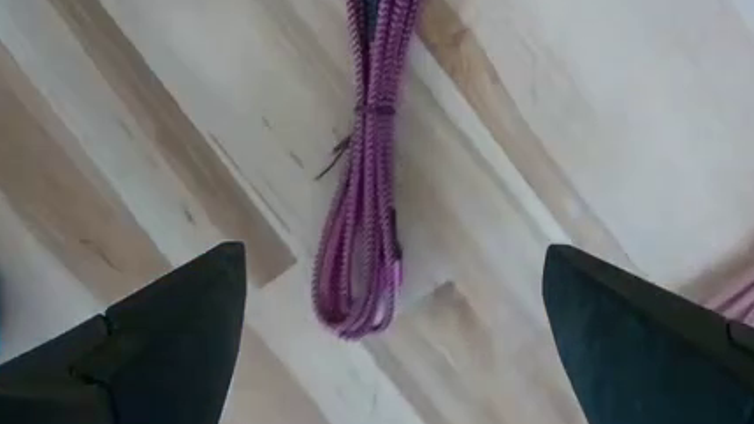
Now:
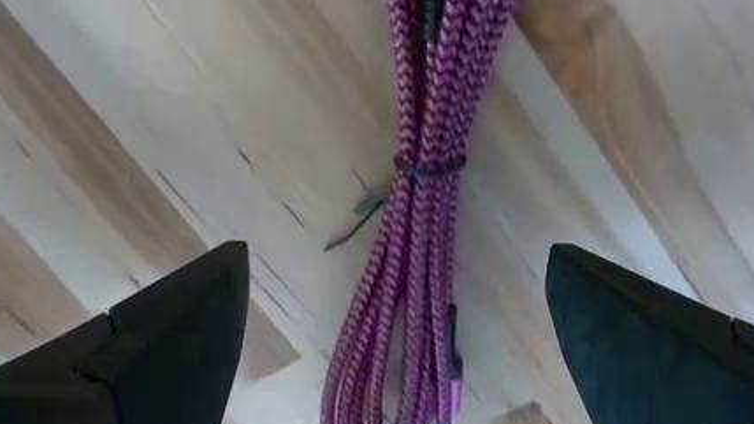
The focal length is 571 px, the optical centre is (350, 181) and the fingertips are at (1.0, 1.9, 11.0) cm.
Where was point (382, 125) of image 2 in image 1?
[347, 98]
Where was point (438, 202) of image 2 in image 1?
[379, 131]
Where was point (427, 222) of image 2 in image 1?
[373, 147]
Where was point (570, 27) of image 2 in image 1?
[446, 38]
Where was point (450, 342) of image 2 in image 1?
[393, 237]
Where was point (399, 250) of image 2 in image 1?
[358, 169]
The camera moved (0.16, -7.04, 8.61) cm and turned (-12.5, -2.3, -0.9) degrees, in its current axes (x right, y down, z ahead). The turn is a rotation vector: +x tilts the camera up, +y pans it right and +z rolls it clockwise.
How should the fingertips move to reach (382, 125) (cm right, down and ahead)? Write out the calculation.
Same point in image 1: (347, 98)
Lens distortion: small
With the camera's turn undone = (347, 98) rotated by (12.5, 2.3, 0.9) degrees = (373, -36)
Shift in y = -36 - 125 = -161 px
Pixels from centre = -36 - 181 = -217 px
Depth = (focal length * move down - pixels from centre * move ahead) / shift = (571 * (-7.04) - (-217) * 8.61) / (-161) = (-4019.84 - (-1868.37)) / (-161) = -2151.47 / (-161) = 13.4 cm
Right of the camera = (x - centre x) * depth / focal length = (382 - 350) * 13.4 / 571 = 0.8 cm
Down from the camera = (y - centre y) * depth / focal length = (125 - 181) * 13.4 / 571 = -1.3 cm
Offset = (right, down, depth) - fingertips = (0.8, -1.3, 13.4) - (1.0, 1.9, 11.0) = (-0.2, -3.2, 2.4) cm
Between the fingers? no
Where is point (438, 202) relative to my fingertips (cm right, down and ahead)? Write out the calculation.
Same point in image 1: (379, 131)
Lens distortion: small
With the camera's turn undone = (379, 131) rotated by (12.5, 2.3, 0.9) degrees = (406, 1)
Shift in y = 1 - 202 = -201 px
Pixels from centre = 1 - 181 = -180 px
Depth = (focal length * move down - pixels from centre * move ahead) / shift = (571 * (-7.04) - (-180) * 8.61) / (-201) = (-4019.84 - (-1549.8)) / (-201) = -2470.04 / (-201) = 12.3 cm
Right of the camera = (x - centre x) * depth / focal length = (438 - 350) * 12.3 / 571 = 1.9 cm
Down from the camera = (y - centre y) * depth / focal length = (202 - 181) * 12.3 / 571 = 0.5 cm
Offset = (right, down, depth) - fingertips = (1.9, 0.5, 12.3) - (1.0, 1.9, 11.0) = (0.9, -1.4, 1.3) cm
Between the fingers? no
